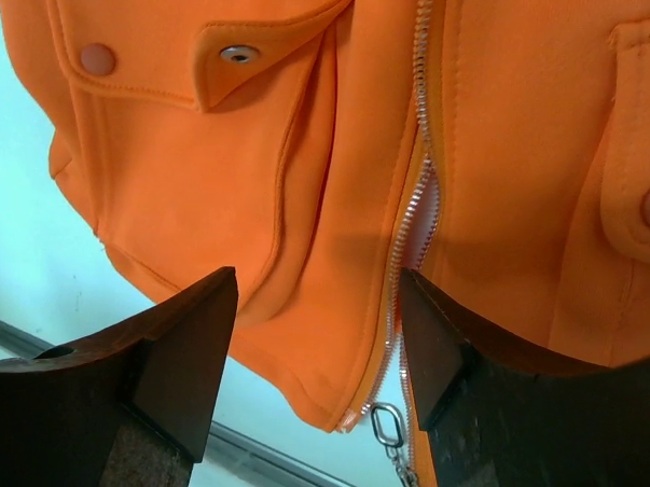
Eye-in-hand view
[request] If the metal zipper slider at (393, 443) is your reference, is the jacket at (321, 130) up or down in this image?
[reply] up
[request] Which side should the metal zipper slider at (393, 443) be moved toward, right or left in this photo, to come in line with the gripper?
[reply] left
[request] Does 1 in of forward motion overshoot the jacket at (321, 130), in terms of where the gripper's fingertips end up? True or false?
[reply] False
